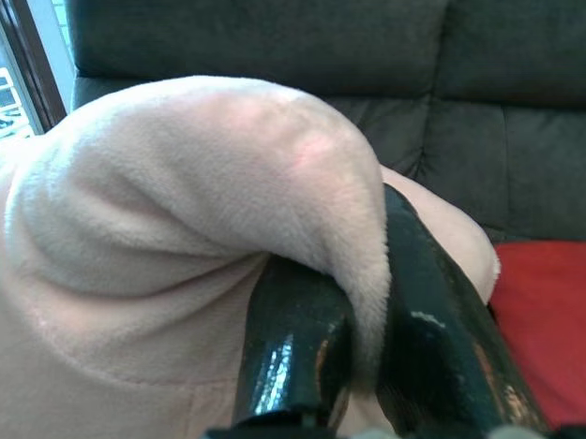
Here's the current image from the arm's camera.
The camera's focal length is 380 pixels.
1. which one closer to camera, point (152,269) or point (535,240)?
point (152,269)
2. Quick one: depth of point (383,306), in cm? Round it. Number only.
6
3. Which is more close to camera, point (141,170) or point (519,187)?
point (141,170)
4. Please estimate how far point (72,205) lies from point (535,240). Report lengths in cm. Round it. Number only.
63
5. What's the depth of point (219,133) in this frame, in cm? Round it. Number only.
6
